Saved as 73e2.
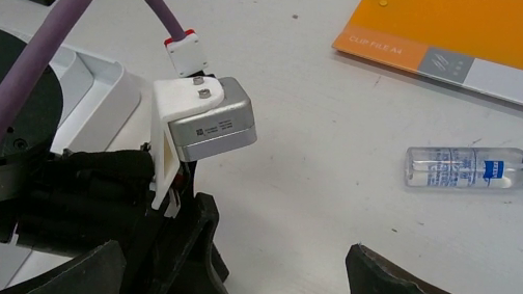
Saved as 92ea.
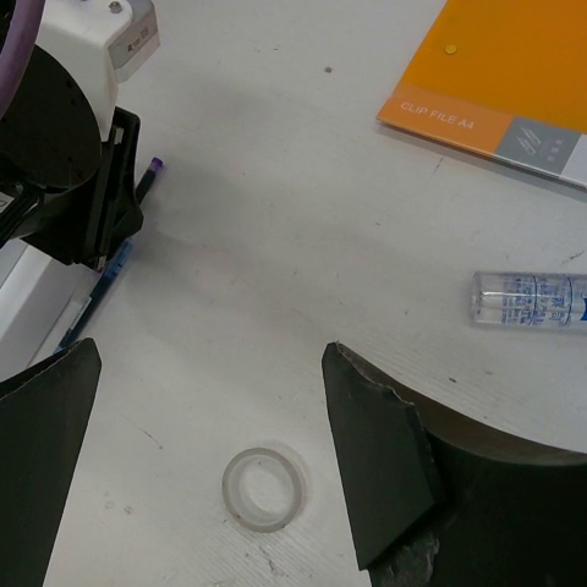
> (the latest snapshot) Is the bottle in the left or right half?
Right.
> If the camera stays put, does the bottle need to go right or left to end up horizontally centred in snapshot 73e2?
Left.
